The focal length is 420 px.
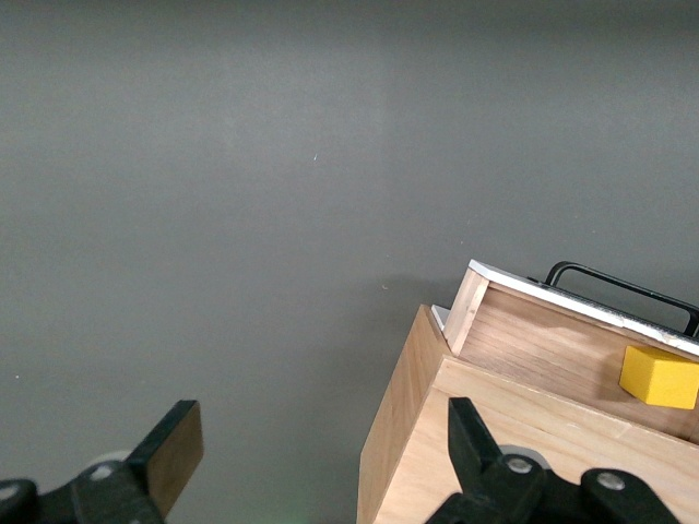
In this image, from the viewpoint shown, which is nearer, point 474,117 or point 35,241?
point 474,117

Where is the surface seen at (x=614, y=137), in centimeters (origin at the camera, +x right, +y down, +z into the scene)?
(34.5, -17.1, 55.3)

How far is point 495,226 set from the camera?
0.582m

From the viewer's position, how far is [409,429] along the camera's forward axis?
0.424 m

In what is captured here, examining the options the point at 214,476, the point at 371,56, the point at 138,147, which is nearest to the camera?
the point at 371,56

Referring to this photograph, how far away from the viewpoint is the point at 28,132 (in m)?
0.595

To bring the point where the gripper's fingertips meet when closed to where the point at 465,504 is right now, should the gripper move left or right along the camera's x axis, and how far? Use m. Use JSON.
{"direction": "right", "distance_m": 0.033}

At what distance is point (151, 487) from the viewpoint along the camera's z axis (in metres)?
0.115

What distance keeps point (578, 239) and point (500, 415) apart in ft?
0.994

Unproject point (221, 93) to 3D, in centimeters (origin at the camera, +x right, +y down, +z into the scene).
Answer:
(-17.9, -23.6, 57.1)

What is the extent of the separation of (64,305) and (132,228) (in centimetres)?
16.5

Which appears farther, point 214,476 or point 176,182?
point 214,476

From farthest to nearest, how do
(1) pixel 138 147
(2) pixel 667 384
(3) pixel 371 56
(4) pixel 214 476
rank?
(4) pixel 214 476, (1) pixel 138 147, (3) pixel 371 56, (2) pixel 667 384

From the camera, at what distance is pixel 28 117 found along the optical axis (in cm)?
59.2

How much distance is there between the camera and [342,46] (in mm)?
553

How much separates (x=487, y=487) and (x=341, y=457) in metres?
0.608

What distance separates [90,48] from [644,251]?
807mm

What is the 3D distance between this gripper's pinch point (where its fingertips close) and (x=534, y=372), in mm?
367

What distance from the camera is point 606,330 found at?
1.469ft

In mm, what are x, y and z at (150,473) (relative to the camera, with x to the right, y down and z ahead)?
(-55, 56, 115)

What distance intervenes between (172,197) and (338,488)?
50.8 cm

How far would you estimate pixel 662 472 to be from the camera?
0.398 meters

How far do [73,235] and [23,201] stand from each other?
0.087m

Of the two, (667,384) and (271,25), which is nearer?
(667,384)

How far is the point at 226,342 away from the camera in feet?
2.068

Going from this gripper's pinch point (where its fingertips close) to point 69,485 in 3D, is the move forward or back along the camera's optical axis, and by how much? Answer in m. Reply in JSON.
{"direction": "back", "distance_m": 0.060}

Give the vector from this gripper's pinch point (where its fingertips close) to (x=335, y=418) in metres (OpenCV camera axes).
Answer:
(-0.016, 0.168, 0.477)
